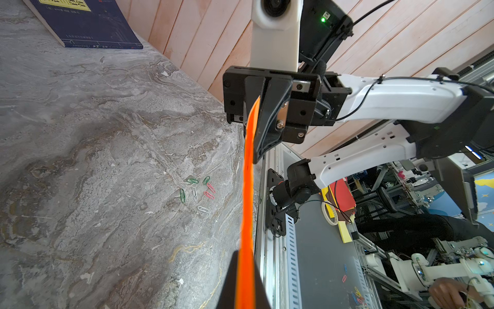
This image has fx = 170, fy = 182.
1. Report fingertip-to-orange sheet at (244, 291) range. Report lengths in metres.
0.032
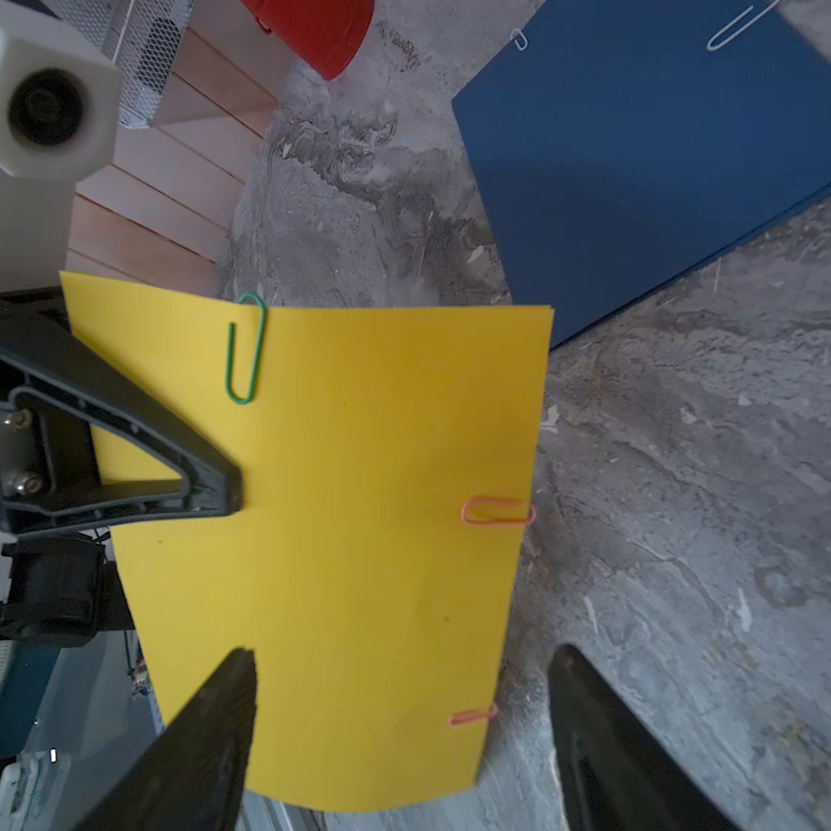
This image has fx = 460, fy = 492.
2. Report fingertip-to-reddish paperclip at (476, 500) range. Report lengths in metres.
0.043
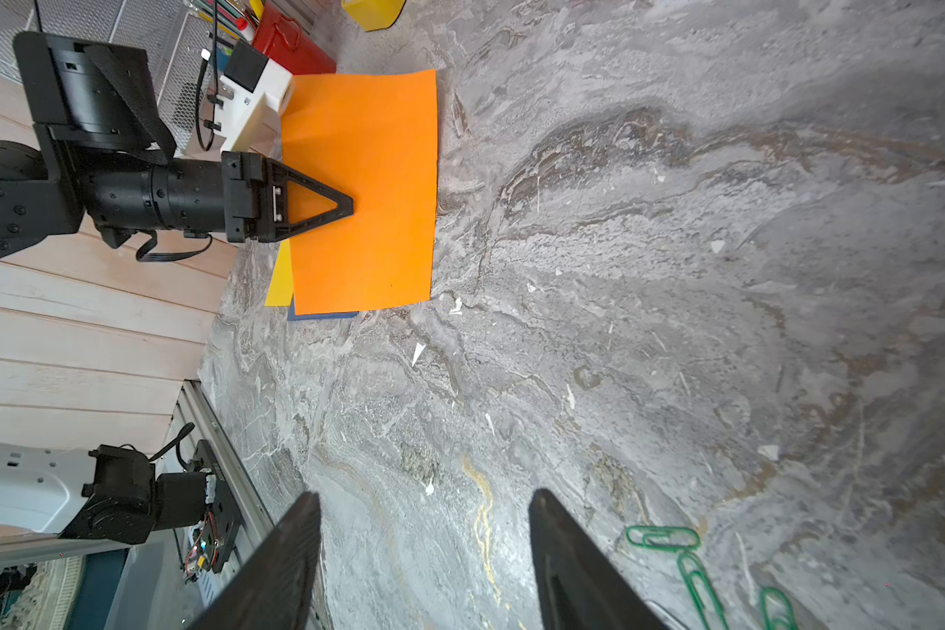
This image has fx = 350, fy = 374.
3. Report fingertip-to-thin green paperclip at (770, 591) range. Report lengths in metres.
0.144
